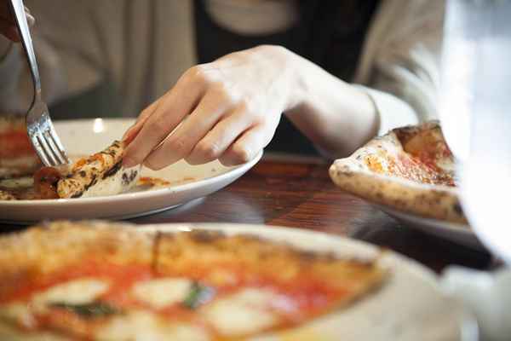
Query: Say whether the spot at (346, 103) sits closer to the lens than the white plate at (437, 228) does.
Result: no
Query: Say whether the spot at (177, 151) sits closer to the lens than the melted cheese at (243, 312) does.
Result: no
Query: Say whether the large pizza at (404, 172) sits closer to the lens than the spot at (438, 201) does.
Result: no
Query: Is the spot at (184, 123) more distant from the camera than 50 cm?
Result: yes
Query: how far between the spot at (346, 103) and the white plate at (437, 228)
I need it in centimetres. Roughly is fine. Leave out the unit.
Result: 59
